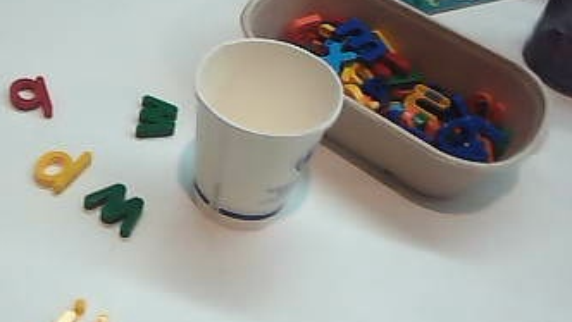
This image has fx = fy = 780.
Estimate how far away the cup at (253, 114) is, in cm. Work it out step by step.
True size ≈ 9.8 cm
Opposite edges: (200, 204), (294, 47)
Size in pixels = √((294 - 200)² + (204 - 47)²) = 183 px
Distance = focal length × true size / size in pixels = 780 × 9.8 / 183 = 41.8 cm
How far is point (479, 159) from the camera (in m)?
0.445
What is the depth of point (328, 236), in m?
0.433
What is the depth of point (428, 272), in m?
0.425
